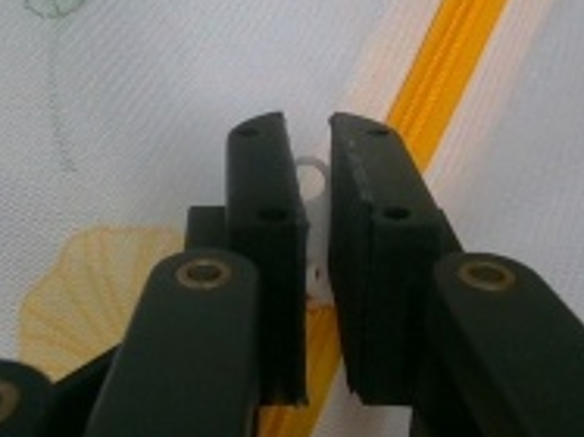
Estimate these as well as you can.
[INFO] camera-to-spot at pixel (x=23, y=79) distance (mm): 115
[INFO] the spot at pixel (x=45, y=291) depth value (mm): 105
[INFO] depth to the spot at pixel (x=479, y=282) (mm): 69
